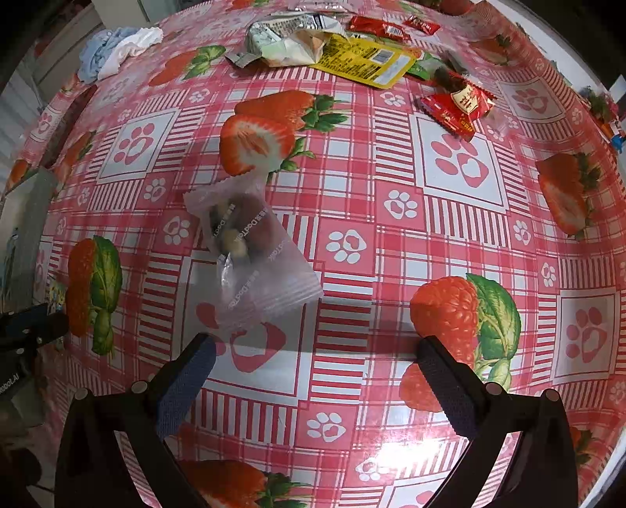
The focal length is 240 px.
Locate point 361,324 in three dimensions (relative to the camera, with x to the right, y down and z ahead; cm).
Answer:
(2.2, 2.8, 11.2)

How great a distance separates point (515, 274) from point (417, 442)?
0.389 ft

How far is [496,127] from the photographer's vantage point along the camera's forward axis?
138mm

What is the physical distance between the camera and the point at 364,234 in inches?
4.77

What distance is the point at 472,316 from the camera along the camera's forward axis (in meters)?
0.112

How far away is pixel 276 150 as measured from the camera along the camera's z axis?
0.433ft

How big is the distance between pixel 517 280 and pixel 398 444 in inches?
4.84

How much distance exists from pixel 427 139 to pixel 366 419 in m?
0.174

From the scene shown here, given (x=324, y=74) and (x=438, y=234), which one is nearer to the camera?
(x=438, y=234)

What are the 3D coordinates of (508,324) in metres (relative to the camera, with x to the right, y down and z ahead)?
(0.118, 0.035, 0.110)

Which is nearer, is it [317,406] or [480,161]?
[317,406]

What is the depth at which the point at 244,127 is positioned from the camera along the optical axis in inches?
5.36

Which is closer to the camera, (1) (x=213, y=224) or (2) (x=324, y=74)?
(1) (x=213, y=224)

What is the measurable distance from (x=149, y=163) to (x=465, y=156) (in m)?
0.226

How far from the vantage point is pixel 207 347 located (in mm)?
97

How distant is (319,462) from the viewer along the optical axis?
0.098 m

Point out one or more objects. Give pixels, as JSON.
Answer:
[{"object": "clear packet", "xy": [250, 250]}]

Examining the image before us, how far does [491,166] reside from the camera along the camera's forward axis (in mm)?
132
